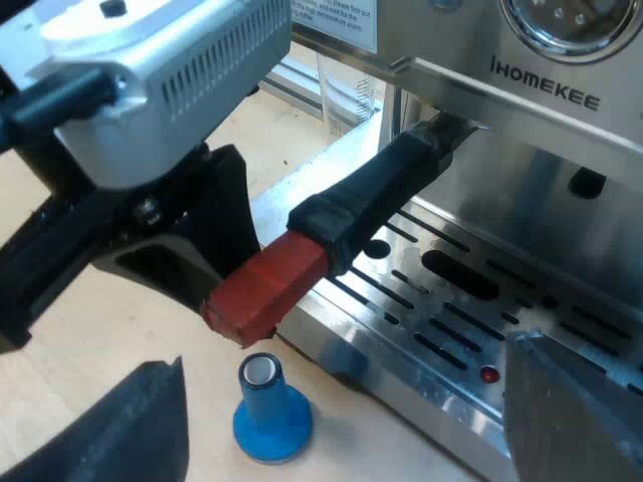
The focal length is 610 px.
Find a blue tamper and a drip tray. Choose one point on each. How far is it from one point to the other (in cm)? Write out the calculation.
Blue tamper: pixel (269, 412), depth ≈ 35.3 cm
Drip tray: pixel (452, 301), depth ≈ 38.5 cm
Difference in the image plane ≈ 12.7 cm
Depth difference = 38.5 − 35.3 = 3.2 cm
Distance = √(difference in the image plane² + depth difference²) = √(12.7² + 3.2²) = 13.1 cm
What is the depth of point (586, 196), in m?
0.27
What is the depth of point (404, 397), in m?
0.36
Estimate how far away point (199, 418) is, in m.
0.40
